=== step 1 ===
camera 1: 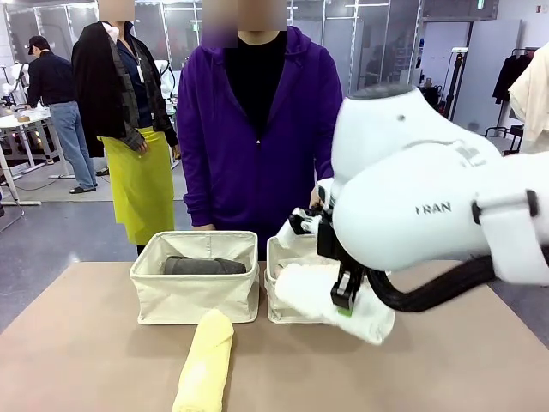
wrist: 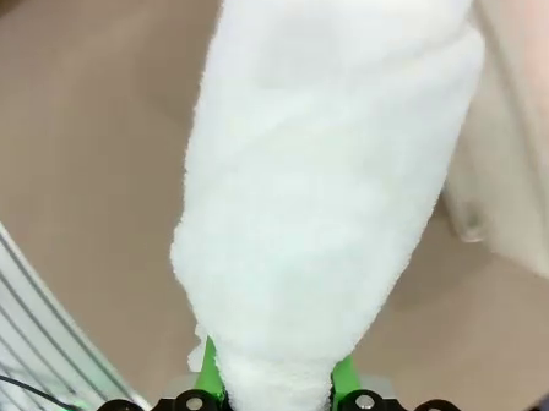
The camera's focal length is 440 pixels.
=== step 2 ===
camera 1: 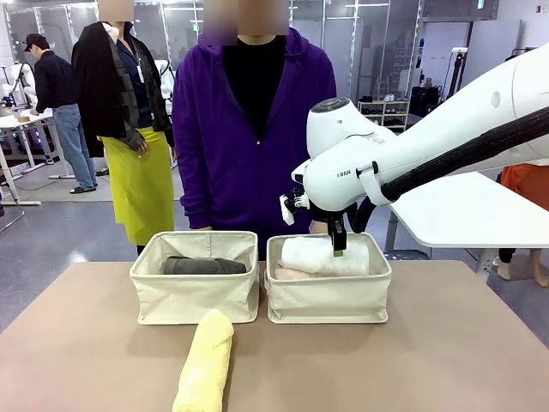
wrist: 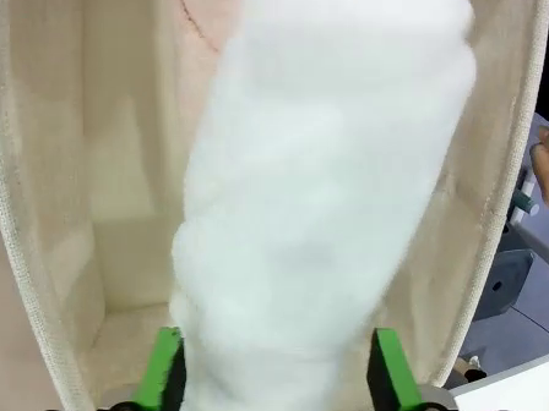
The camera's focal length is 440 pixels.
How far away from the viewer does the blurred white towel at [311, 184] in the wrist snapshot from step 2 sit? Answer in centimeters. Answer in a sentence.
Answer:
Looking through the camera, the blurred white towel at [311, 184] in the wrist snapshot from step 2 is about 11.3 centimeters away.
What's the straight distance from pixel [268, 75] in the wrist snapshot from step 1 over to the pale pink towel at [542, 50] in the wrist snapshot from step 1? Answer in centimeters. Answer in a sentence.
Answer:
Pixel [268, 75] in the wrist snapshot from step 1 and the pale pink towel at [542, 50] in the wrist snapshot from step 1 are 27.8 centimeters apart.
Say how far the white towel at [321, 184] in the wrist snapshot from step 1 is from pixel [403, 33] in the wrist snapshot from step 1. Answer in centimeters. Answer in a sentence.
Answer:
The straight-line distance between the white towel at [321, 184] in the wrist snapshot from step 1 and pixel [403, 33] in the wrist snapshot from step 1 is 4.2 centimeters.
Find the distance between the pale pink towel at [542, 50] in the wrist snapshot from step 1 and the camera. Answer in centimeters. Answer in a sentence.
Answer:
The z-distance from the camera to the pale pink towel at [542, 50] in the wrist snapshot from step 1 is 27.6 centimeters.
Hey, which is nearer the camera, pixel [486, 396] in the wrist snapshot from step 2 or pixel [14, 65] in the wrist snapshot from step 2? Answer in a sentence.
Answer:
Comparing pixel [486, 396] in the wrist snapshot from step 2 with pixel [14, 65] in the wrist snapshot from step 2, the nearer to the camera is pixel [14, 65] in the wrist snapshot from step 2.
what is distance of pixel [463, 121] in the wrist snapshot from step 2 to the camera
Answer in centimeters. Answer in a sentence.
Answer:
Pixel [463, 121] in the wrist snapshot from step 2 is at a depth of 23.1 centimeters.
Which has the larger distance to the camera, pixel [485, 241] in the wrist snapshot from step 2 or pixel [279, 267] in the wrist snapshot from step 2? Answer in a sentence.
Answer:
Of pixel [485, 241] in the wrist snapshot from step 2 and pixel [279, 267] in the wrist snapshot from step 2, the one sitting further away is pixel [485, 241] in the wrist snapshot from step 2.
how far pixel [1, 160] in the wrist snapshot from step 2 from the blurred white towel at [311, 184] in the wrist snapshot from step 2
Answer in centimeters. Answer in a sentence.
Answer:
Measured point to point, pixel [1, 160] in the wrist snapshot from step 2 and the blurred white towel at [311, 184] in the wrist snapshot from step 2 are 10.0 centimeters apart.
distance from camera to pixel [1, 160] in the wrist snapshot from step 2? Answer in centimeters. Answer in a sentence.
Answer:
The distance from the camera to pixel [1, 160] in the wrist snapshot from step 2 is 12.6 centimeters.
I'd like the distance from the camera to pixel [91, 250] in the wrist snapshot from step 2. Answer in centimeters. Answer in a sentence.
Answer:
Pixel [91, 250] in the wrist snapshot from step 2 lies at roughly 26.7 centimeters from the camera.
